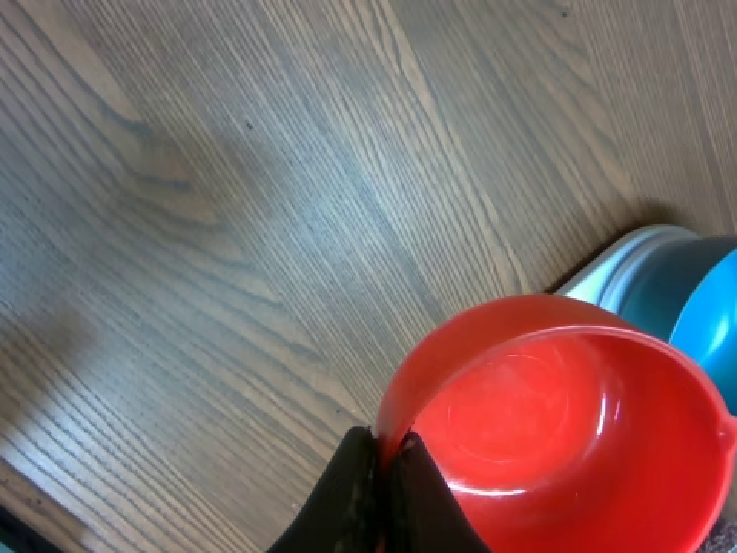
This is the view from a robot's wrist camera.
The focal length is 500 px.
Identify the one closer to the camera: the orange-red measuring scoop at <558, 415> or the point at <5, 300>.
orange-red measuring scoop at <558, 415>

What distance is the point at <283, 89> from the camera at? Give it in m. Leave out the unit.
0.30

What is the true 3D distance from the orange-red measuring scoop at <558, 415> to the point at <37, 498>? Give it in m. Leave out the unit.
0.34

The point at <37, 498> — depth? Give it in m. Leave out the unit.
0.31

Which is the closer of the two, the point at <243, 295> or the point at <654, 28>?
point at <243, 295>

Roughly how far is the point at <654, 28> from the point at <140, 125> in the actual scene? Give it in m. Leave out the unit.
0.37

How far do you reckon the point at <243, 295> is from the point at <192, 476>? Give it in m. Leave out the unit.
0.13

